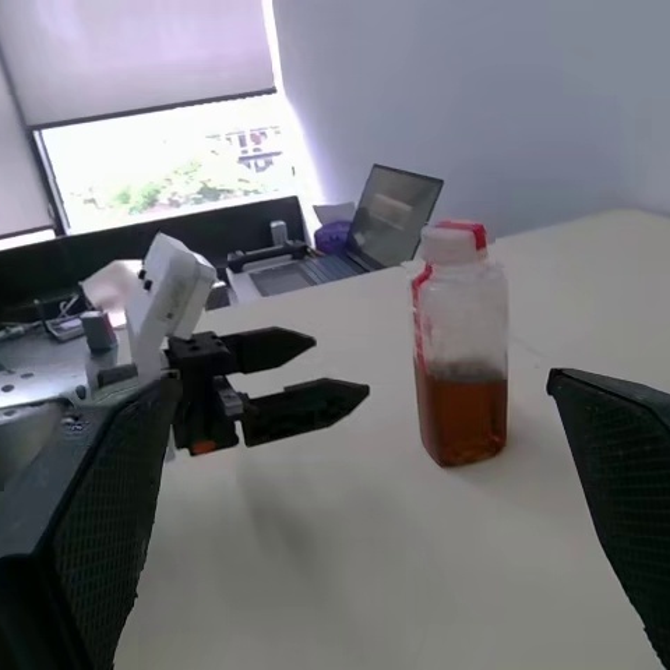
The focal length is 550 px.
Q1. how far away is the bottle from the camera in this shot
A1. Roughly 347 mm

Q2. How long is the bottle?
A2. Roughly 159 mm

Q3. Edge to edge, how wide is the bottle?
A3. Roughly 57 mm

